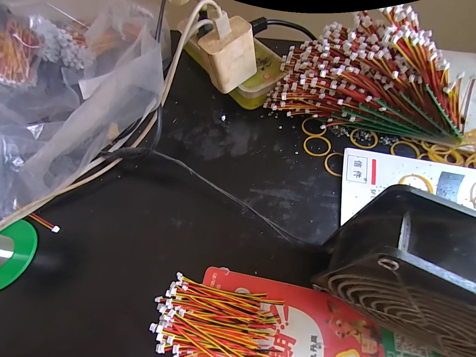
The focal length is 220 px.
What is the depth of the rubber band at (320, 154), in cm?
26.4
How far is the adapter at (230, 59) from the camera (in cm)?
25.0
